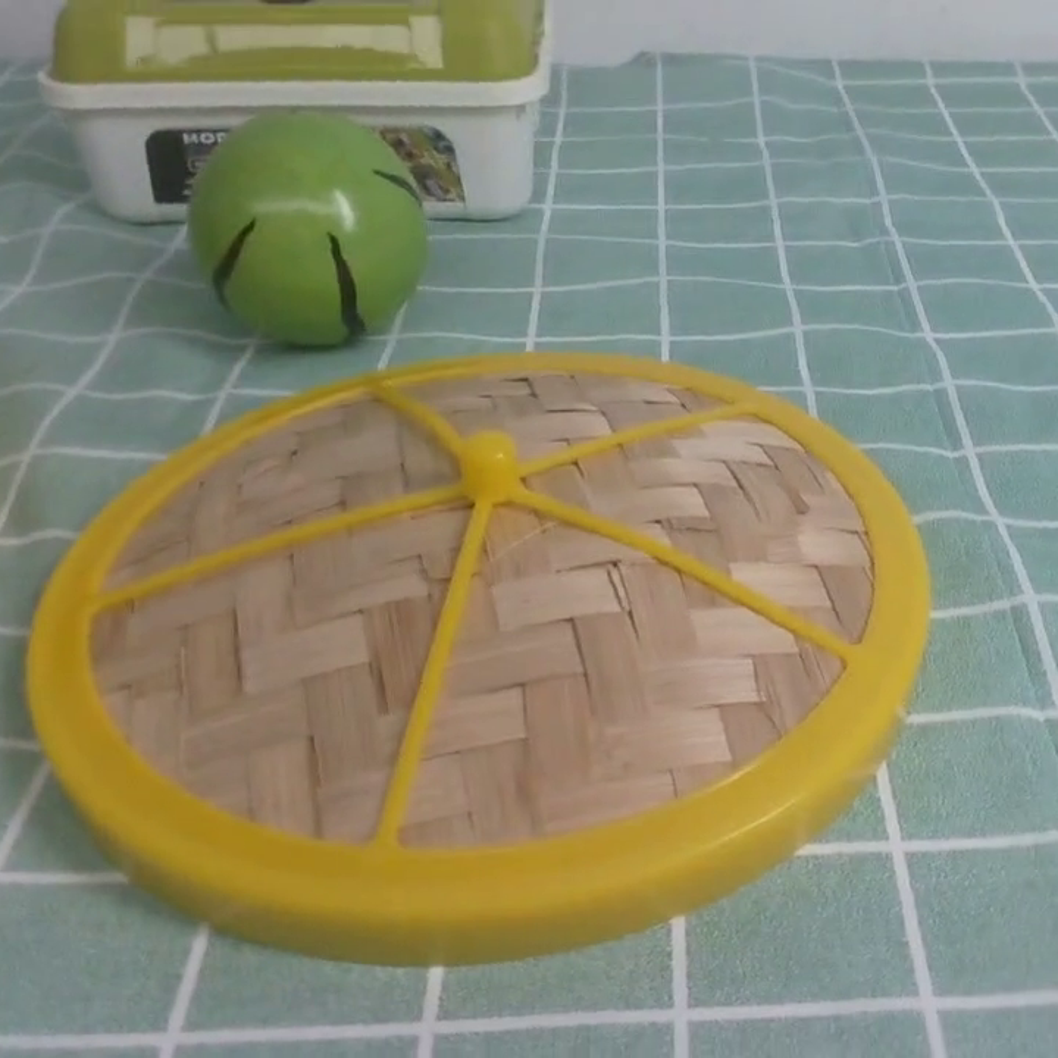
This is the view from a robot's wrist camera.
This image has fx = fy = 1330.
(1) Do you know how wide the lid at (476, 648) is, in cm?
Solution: ~20.8 centimetres
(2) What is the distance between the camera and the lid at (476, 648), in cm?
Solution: ~29.9 centimetres
